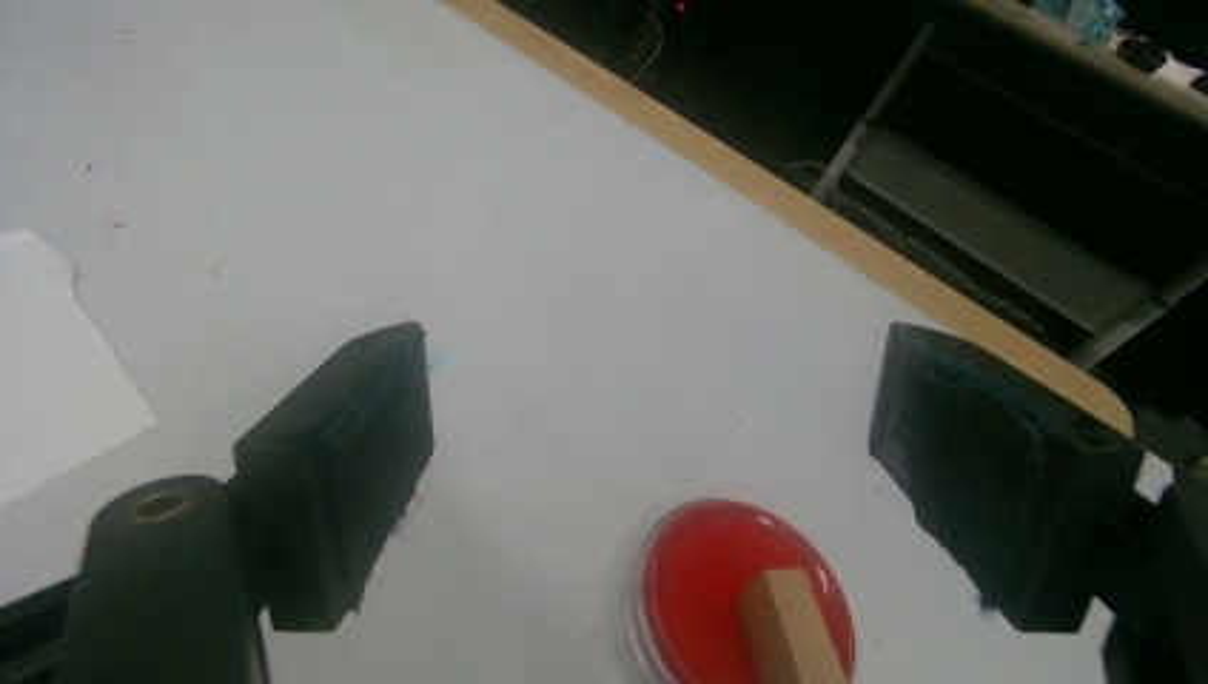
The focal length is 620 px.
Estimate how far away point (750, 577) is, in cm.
21.3
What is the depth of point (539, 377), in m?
0.265
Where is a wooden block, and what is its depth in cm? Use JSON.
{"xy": [790, 648], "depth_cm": 17.4}
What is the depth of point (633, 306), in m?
0.315
